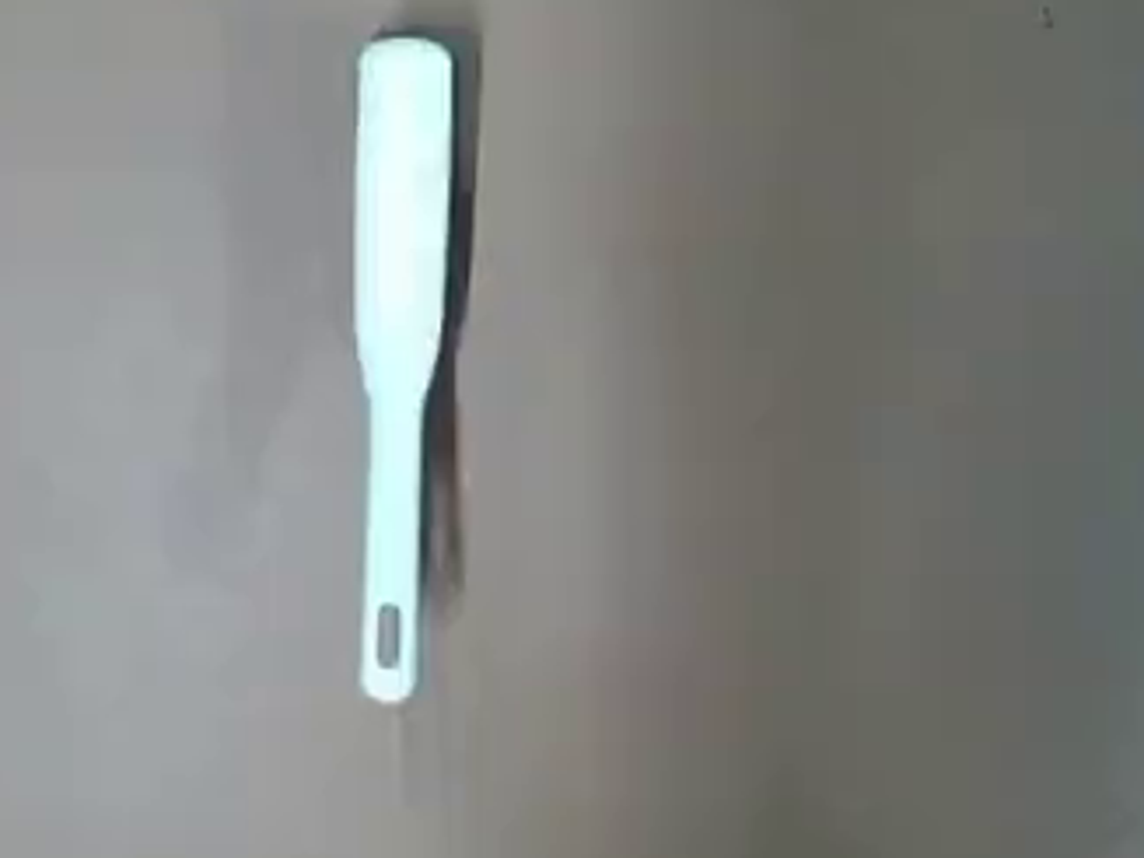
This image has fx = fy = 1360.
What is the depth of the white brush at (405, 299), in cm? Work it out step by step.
Real size ≈ 27.5 cm
Edge pixels: (405, 36), (405, 698)
Size in the image = 698 - 36 = 662 px
Distance = focal length · real size / size in the image = 1360 · 27.5 / 662 = 56.5 cm
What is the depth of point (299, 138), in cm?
61.0
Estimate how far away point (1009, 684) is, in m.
0.659
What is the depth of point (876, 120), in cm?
60.4
